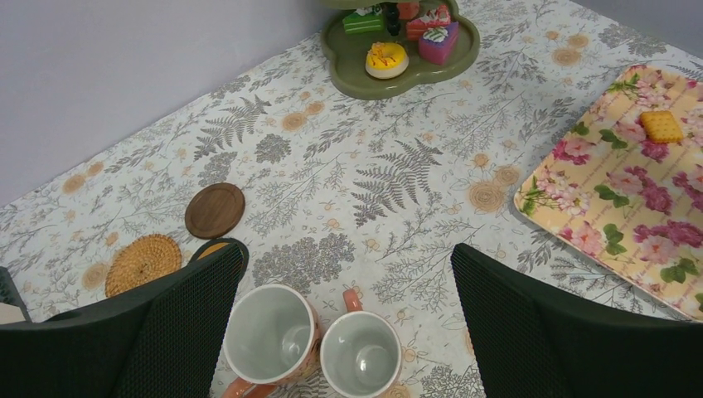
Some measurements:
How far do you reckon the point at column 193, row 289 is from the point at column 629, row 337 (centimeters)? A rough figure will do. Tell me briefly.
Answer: roughly 10 cm
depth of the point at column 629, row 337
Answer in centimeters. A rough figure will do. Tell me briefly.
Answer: 6 cm from the camera.
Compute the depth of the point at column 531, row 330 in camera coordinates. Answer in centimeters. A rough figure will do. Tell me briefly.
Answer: About 9 cm from the camera.
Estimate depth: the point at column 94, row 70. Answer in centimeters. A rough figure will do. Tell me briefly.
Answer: 53 cm or so.
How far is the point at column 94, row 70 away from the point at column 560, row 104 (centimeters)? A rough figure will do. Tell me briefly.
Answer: Close to 69 cm.
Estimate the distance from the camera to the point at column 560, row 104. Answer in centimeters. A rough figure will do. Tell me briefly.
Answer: Estimated at 49 cm.
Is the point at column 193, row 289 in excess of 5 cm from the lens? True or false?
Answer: true
